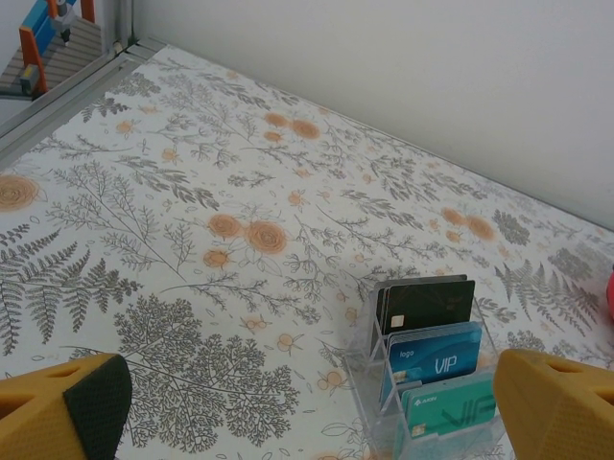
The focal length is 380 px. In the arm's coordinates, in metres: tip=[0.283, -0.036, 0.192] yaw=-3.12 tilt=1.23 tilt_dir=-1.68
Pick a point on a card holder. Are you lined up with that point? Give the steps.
Card holder: at (366, 358)
Going straight down, the gripper lands: below the picture
Offset right in the picture ~ 0.097 m
Offset up in the picture ~ 0.083 m
Picture right, in the arm's axes = (cos(yaw), sin(yaw)) = (cos(-3.12), sin(-3.12)) = (-1.000, -0.022)
Picture up, in the arm's axes = (-sin(yaw), cos(yaw)) = (0.022, -1.000)
Move = offset right * picture right + offset up * picture up = 0.097 * (-1.000, -0.022) + 0.083 * (0.022, -1.000) = (-0.095, -0.085) m
Goal = tip + move = (0.283, -0.036) + (-0.095, -0.085) = (0.188, -0.121) m
Distance to move = sqrt((-0.095)**2 + (-0.085)**2) = 0.127 m
Lined up (within 0.02 m)? 0.127 >= 0.02, so no
